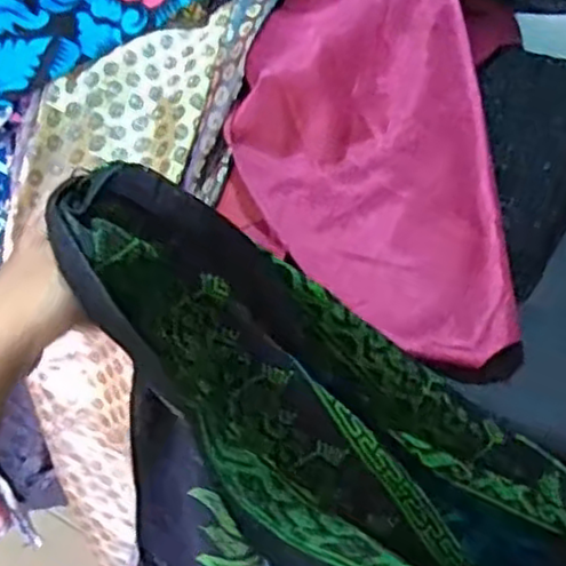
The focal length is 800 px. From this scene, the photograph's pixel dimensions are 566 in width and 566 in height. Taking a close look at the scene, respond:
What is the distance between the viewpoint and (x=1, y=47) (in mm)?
731

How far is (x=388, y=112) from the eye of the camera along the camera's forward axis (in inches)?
29.43

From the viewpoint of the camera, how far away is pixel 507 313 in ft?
1.98

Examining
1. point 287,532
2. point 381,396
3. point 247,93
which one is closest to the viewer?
point 287,532

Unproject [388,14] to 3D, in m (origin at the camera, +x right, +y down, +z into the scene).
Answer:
(0.105, -0.268, 0.796)

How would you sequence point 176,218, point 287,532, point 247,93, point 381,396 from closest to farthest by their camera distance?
point 176,218 < point 287,532 < point 381,396 < point 247,93

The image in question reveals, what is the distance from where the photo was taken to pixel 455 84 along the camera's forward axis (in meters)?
0.76

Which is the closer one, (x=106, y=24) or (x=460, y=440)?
(x=460, y=440)

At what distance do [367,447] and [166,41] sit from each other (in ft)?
1.58

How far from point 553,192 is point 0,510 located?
2.464ft

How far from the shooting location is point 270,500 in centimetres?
46.2

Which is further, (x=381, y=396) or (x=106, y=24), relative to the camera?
(x=106, y=24)

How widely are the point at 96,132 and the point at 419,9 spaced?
1.126 ft

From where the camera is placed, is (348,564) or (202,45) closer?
(348,564)

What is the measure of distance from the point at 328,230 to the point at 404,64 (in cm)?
20.3

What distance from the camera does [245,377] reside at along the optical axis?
0.47 meters

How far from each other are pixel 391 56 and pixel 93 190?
46.6 centimetres

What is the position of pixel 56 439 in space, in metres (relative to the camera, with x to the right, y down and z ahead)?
(-0.237, 0.163, 0.848)

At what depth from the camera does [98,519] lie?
0.91 meters

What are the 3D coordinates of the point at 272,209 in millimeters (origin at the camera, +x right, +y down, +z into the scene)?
(-9, -63, 691)

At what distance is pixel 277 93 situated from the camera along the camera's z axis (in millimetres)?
730

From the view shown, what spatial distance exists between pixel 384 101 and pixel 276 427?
38.7 cm

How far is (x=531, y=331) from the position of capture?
31.26 inches
